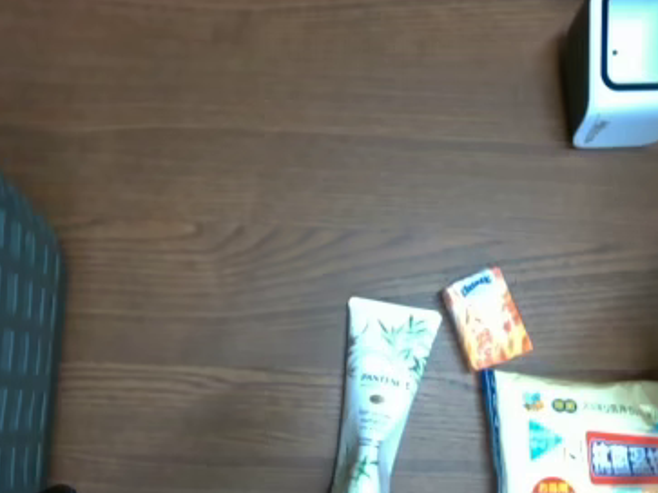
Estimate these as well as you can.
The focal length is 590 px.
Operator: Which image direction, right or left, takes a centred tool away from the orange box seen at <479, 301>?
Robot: Left
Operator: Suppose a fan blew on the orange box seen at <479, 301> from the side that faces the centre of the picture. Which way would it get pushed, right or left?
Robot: Right
